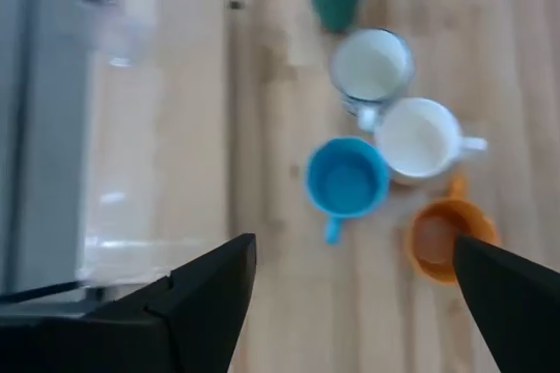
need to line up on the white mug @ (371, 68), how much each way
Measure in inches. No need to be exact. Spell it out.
Two inches to the right, two inches up.
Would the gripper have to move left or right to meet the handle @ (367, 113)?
Right.
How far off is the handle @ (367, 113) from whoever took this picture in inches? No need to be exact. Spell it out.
Fourteen inches.
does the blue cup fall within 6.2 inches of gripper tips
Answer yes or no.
No.
